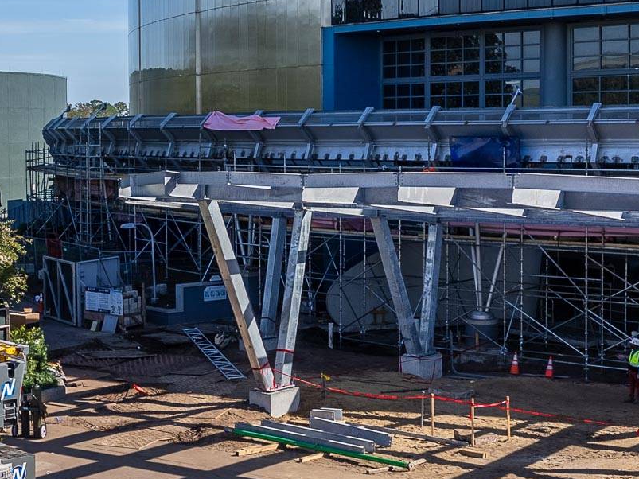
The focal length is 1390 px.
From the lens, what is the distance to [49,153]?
165 feet

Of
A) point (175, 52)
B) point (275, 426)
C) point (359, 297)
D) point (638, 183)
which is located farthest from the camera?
point (175, 52)

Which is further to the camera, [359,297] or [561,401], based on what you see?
[359,297]

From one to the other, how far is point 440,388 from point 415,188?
299 inches

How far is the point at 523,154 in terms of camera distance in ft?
110

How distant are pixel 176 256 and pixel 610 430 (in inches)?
794

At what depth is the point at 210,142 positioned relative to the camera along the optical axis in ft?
131

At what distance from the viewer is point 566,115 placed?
3313cm

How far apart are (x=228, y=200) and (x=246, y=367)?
779cm

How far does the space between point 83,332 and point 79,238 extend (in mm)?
7488

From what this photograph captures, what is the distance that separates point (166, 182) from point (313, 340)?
11361mm

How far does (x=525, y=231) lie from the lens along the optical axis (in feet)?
97.0

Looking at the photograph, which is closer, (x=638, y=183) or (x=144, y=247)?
(x=638, y=183)

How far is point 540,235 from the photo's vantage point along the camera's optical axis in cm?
3018

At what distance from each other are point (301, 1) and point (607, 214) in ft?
75.4

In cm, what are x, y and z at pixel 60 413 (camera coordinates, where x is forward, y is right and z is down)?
(2428, -458, 308)

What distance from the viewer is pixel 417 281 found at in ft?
118

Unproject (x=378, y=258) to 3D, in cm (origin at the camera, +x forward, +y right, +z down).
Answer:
(3641, 148, 49)

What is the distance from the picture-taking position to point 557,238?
29.4 m

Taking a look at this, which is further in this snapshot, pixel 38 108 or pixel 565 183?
pixel 38 108

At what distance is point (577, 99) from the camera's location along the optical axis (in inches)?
1474

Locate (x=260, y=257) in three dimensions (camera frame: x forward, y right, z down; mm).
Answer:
(35212, -1509, 453)

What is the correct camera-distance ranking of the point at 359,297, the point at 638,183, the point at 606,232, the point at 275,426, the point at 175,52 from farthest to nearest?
the point at 175,52
the point at 359,297
the point at 606,232
the point at 275,426
the point at 638,183
